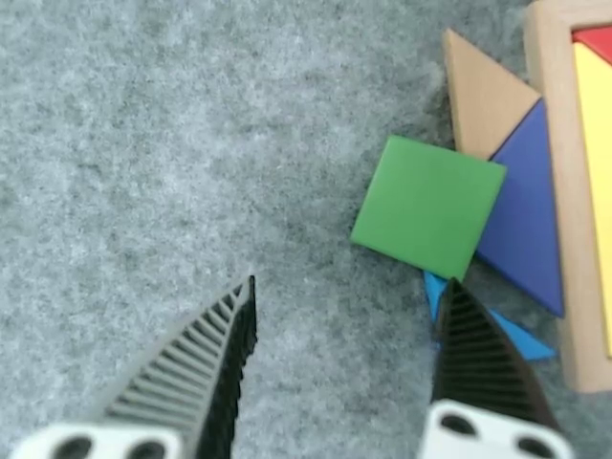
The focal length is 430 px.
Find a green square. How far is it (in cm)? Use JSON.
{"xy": [432, 195], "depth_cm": 12.5}
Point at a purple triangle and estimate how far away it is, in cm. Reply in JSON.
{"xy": [519, 243], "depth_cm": 13.0}
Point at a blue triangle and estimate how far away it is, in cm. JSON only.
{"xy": [530, 346], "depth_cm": 12.8}
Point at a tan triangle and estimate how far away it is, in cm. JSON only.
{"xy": [491, 99], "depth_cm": 13.0}
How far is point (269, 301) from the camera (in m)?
0.14
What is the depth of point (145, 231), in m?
0.15
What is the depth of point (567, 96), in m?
0.13
